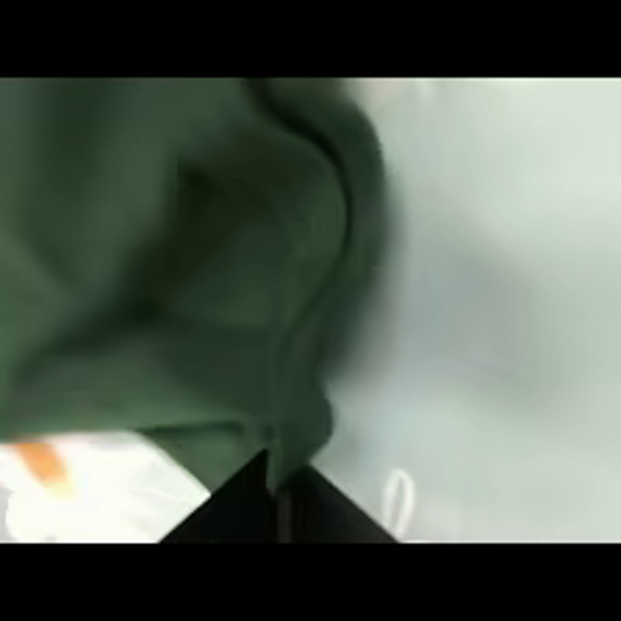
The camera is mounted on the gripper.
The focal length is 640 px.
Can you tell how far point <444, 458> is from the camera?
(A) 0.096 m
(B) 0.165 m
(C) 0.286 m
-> B
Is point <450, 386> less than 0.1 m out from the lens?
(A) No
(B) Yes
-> A
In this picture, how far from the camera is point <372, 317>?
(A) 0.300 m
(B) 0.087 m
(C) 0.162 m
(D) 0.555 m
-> C
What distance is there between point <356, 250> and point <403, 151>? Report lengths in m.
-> 0.029 m.
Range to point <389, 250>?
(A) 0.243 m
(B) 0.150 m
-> B
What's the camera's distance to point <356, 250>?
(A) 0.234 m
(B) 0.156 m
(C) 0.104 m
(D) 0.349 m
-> B
